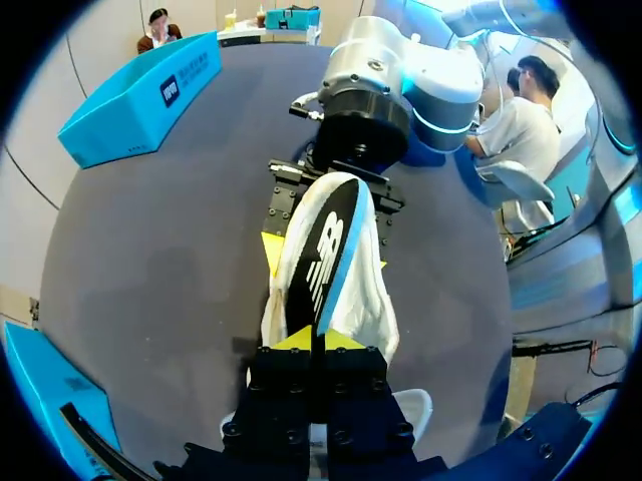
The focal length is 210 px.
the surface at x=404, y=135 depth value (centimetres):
12
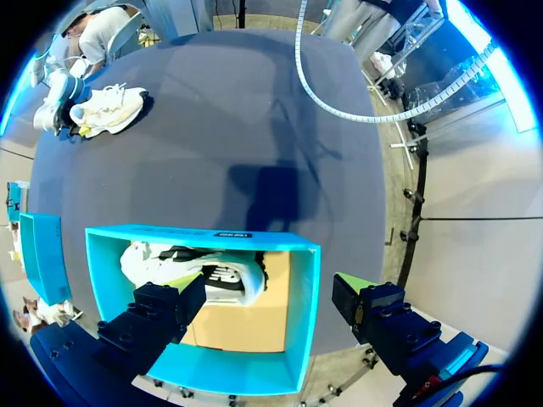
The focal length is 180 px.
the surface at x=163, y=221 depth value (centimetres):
33
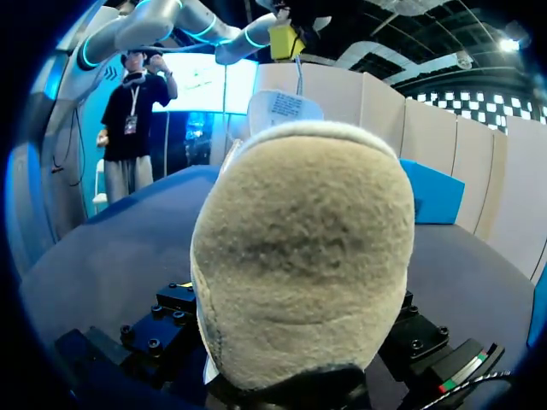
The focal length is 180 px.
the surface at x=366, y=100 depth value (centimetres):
148
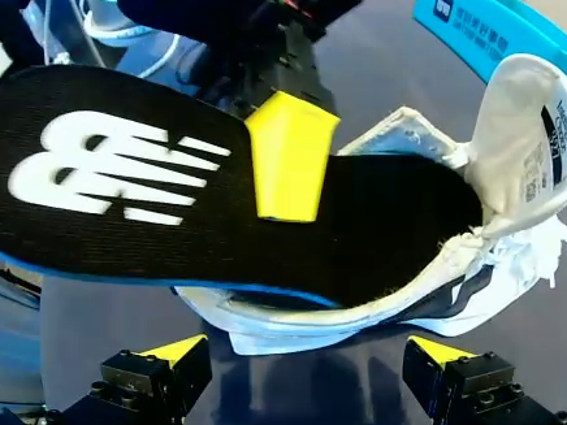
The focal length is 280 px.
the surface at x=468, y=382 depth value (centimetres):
5
